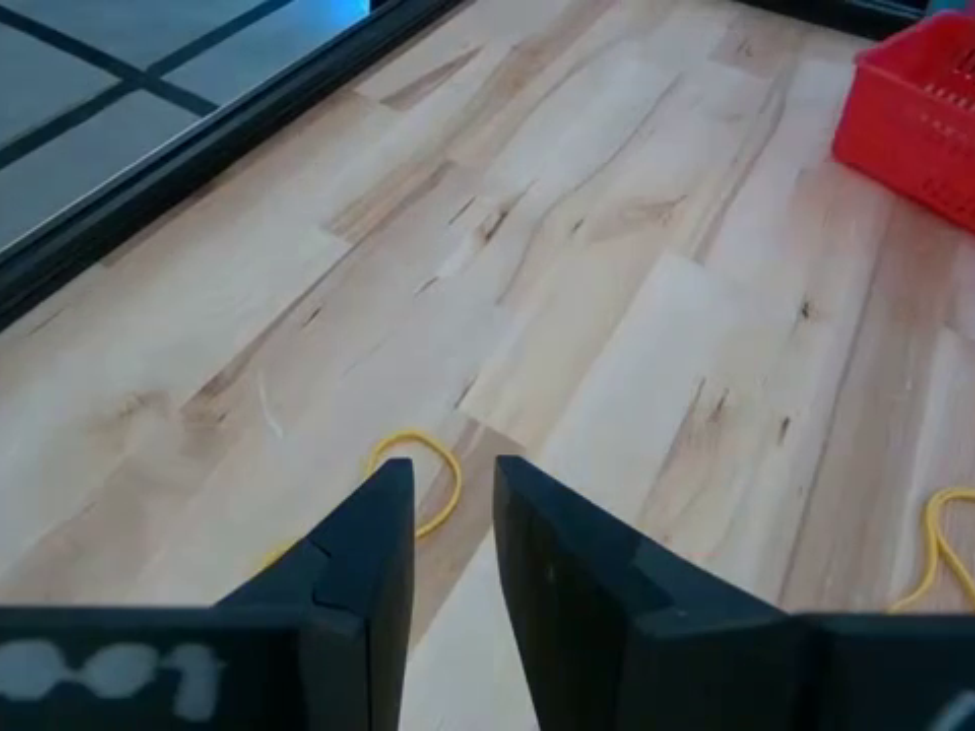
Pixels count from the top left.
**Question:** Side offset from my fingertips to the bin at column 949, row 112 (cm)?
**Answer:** Right: 27.3cm

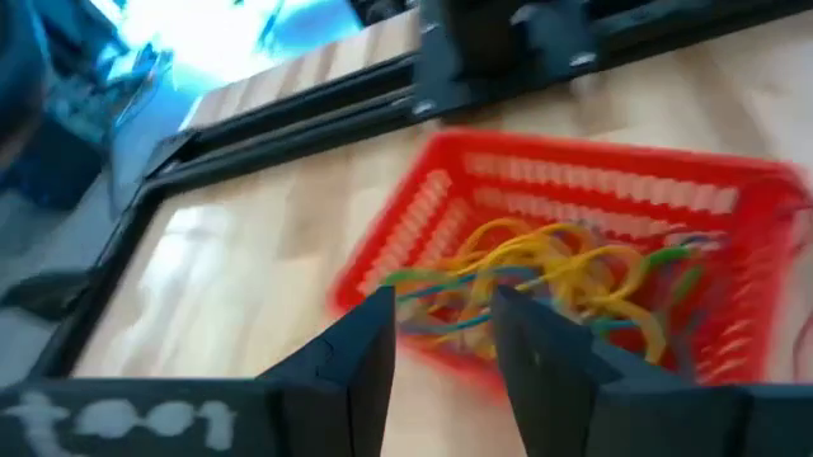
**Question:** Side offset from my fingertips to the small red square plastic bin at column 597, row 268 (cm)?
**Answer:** Right: 7.5cm

